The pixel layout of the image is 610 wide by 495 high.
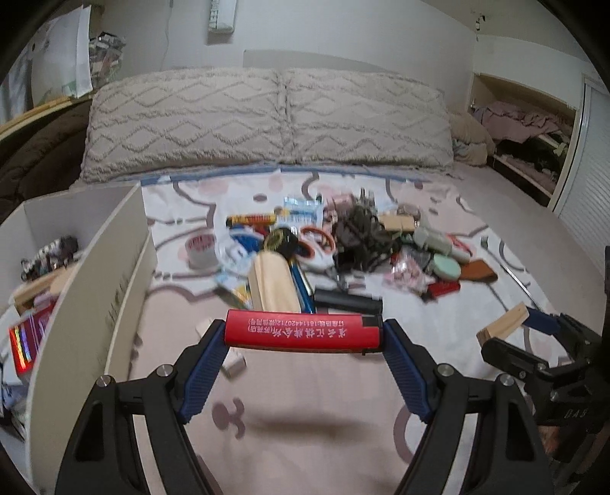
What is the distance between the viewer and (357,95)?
616 millimetres

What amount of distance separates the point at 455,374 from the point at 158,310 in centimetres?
26.8

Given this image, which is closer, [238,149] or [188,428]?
[188,428]

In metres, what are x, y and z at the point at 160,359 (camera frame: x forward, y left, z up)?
(0.180, 0.136, -0.093)

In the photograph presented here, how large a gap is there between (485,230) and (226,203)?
20.83 inches

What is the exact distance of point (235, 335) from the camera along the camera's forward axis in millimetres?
102

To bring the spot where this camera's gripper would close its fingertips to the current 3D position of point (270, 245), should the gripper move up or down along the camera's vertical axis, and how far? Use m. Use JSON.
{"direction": "up", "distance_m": 0.054}

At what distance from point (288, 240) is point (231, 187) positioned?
214mm

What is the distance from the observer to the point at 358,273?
28.6 cm

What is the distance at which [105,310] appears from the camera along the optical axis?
0.460 feet

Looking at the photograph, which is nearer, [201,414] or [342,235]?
[201,414]

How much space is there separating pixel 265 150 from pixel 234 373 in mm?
563

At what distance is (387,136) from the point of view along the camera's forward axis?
64.5 cm

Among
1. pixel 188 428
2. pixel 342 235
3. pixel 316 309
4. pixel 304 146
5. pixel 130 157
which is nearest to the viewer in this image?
pixel 188 428

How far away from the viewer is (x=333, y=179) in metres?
0.436

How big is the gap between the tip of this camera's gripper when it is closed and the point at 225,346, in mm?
46

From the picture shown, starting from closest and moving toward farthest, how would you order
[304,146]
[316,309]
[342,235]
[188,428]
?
1. [188,428]
2. [316,309]
3. [342,235]
4. [304,146]

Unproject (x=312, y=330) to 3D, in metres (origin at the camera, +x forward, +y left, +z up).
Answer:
(0.104, -0.005, -0.031)

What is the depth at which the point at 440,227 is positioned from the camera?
1.326 feet

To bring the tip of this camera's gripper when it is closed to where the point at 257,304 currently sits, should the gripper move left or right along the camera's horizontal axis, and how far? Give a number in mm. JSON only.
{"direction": "left", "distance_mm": 42}

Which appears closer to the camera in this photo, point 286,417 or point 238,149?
point 286,417

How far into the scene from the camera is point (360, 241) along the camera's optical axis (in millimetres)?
271

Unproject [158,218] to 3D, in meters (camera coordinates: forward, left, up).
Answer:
(0.345, 0.249, 0.074)

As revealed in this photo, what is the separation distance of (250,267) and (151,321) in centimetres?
13.0

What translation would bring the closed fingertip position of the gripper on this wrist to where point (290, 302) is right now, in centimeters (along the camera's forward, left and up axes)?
(8.7, 1.1, -0.3)

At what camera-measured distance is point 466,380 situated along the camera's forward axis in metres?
0.060

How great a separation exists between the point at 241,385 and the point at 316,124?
0.689 m
